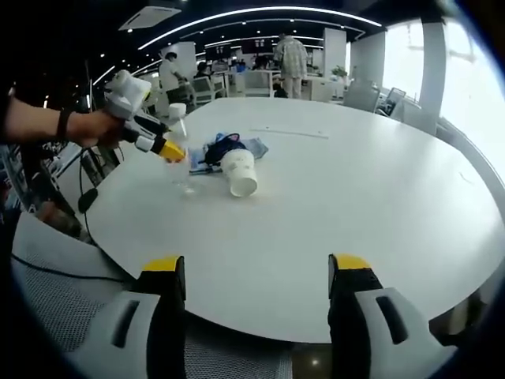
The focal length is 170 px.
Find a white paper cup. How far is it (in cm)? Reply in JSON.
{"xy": [237, 162], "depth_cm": 31.9}
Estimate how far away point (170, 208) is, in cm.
31.2
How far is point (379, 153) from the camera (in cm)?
44.7
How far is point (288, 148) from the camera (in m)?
0.471
